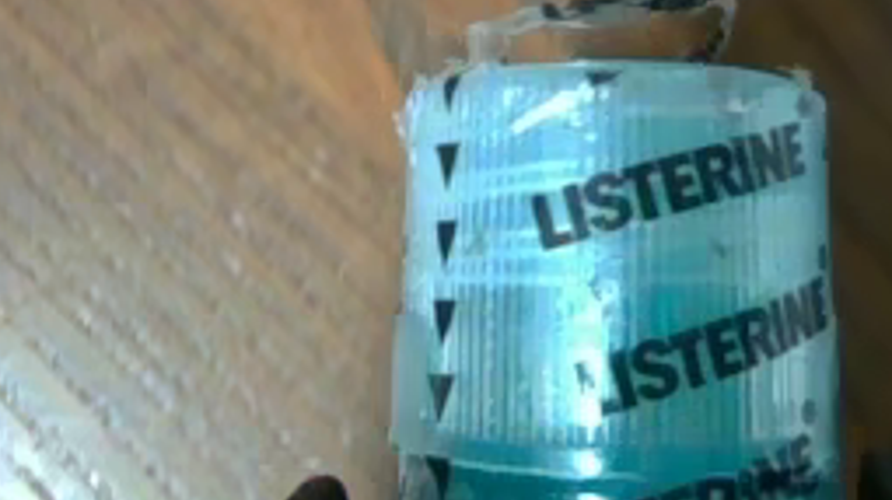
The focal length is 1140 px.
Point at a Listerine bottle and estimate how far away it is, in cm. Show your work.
Pixel: (613, 347)
Edge pixels: (393, 424), (837, 424)
Size in pixels = 837 - 393 = 444 px
True size ≈ 3.2 cm
Distance = focal length * true size / size in pixels = 1140 * 3.2 / 444 = 8.2 cm
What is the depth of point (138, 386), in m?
0.118
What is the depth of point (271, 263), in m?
0.122
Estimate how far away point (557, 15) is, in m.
0.128
